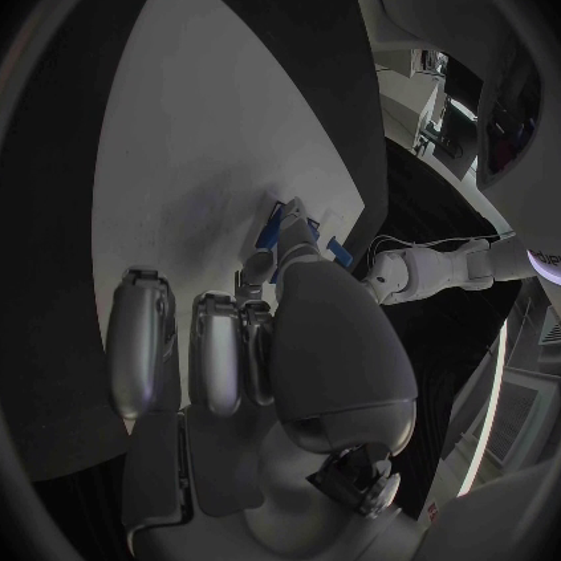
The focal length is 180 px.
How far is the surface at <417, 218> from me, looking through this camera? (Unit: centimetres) Approximately 91 cm
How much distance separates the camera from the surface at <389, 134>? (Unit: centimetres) Approximately 116 cm
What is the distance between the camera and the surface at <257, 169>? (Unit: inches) Approximately 5 in
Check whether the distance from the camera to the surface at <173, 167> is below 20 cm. Yep
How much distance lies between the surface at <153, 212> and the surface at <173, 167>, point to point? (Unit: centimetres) Approximately 3 cm
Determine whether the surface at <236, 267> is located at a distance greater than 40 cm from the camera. Nope
